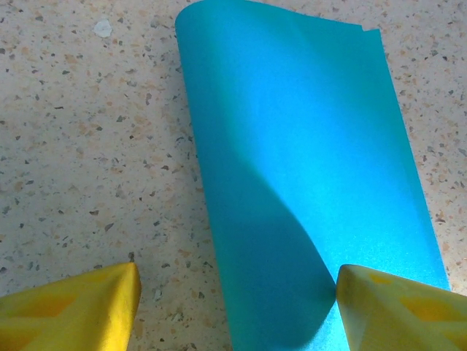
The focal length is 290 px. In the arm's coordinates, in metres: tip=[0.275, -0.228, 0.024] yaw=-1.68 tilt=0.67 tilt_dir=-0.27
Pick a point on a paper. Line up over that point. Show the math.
Paper: at (292, 146)
Where the gripper would land: (237, 279)
Offset right in the picture ≈ 0.019 m
Offset up in the picture ≈ 0.044 m
Picture right, in the arm's axes = (cos(yaw), sin(yaw)) = (cos(-1.68), sin(-1.68)) = (-0.109, -0.994)
Picture up, in the arm's axes = (-sin(yaw), cos(yaw)) = (0.994, -0.109)
Move = offset right · picture right + offset up · picture up = 0.019 · (-0.109, -0.994) + 0.044 · (0.994, -0.109) = (0.042, -0.024) m
Goal = tip + move = (0.275, -0.228) + (0.042, -0.024) = (0.317, -0.252) m
Length of the move = √(0.042² + (-0.024)²) = 0.048 m
Lined up already (within 0.02 m)? 0.048 ≥ 0.02, so no
